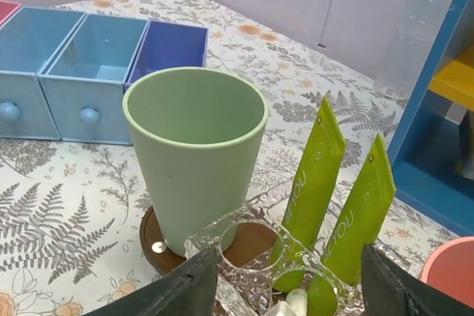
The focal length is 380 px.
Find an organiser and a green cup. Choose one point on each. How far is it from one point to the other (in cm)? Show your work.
Organiser: pixel (19, 49), depth ≈ 44.9 cm
Green cup: pixel (196, 119), depth ≈ 28.2 cm
Difference in the image plane ≈ 28.3 cm
Depth difference = 44.9 - 28.2 = 16.7 cm
Distance = √(difference in the image plane² + depth difference²) = √(28.3² + 16.7²) = 32.9 cm
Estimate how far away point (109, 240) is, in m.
0.337
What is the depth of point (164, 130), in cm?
27.2
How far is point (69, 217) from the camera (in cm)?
34.6
